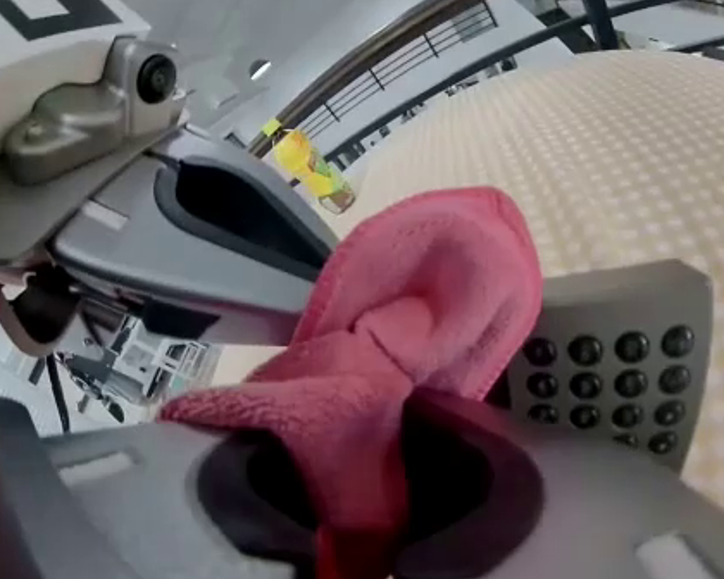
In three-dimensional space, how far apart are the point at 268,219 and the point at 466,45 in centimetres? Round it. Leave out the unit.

651

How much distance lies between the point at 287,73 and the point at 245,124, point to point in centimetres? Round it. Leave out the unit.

153

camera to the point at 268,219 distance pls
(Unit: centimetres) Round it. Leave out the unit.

10

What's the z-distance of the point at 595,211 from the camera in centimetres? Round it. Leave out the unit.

15

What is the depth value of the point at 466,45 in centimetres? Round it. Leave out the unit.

375

